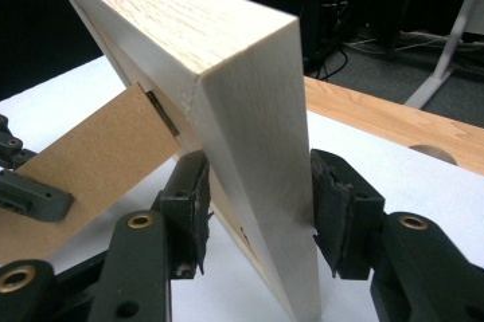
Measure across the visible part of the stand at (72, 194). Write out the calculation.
Physical size ≈ 5.4 cm
Endpoints: (42, 153), (91, 219)
Size in the image = √((91 - 42)² + (219 - 153)²) = 82 px
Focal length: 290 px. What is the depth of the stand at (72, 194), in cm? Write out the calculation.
Distance from the camera = focal length × physical size / size in the image = 290 × 5.4 / 82 = 19.1 cm
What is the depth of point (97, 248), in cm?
25.0
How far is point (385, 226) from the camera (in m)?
0.068
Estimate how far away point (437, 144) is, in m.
0.322
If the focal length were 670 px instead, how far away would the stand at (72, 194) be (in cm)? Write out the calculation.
Distance from the camera = focal length × physical size / size in the image = 670 × 5.4 / 82 = 44.1 cm
